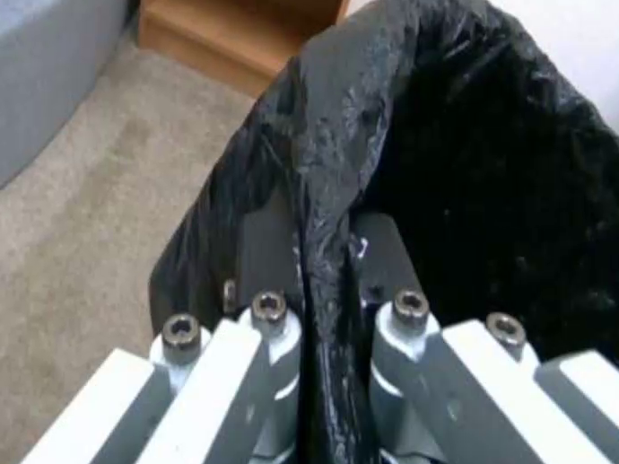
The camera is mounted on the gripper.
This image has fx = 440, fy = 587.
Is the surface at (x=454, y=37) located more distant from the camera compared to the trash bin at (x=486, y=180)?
No.
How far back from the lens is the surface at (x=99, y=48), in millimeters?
737 millimeters.
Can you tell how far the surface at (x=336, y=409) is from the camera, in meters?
0.094 meters.
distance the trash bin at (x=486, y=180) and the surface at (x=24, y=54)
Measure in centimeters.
56.2 centimeters.
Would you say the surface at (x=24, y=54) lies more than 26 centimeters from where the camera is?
Yes.
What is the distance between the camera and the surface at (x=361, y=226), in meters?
0.119 meters.
